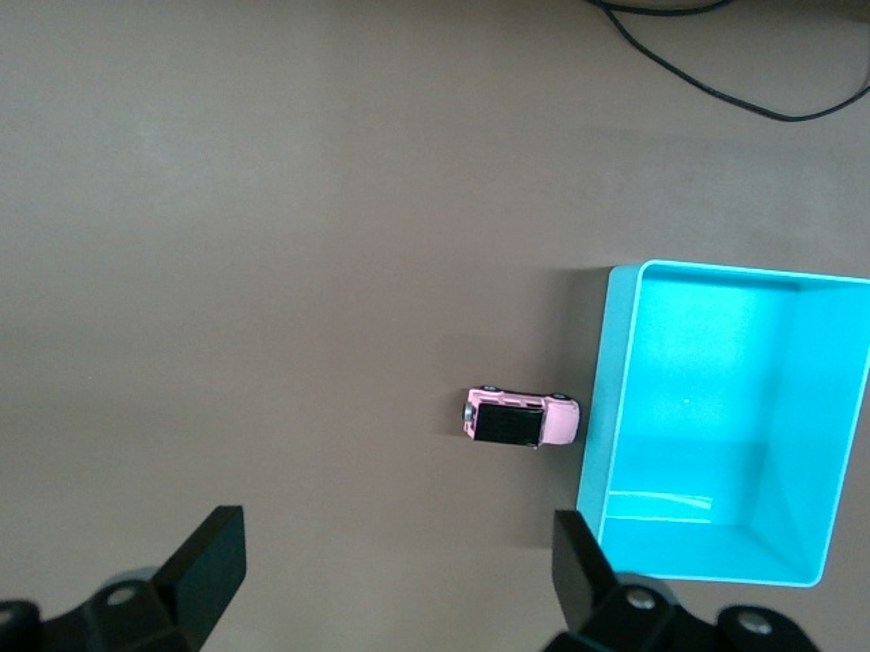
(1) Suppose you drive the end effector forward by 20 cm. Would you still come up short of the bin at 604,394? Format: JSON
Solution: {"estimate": true}
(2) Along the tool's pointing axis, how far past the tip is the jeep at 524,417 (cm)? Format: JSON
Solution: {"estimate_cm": 38.6}
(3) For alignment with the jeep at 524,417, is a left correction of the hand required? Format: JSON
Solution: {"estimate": false}
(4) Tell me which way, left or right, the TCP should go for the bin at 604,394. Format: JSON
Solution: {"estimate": "right"}
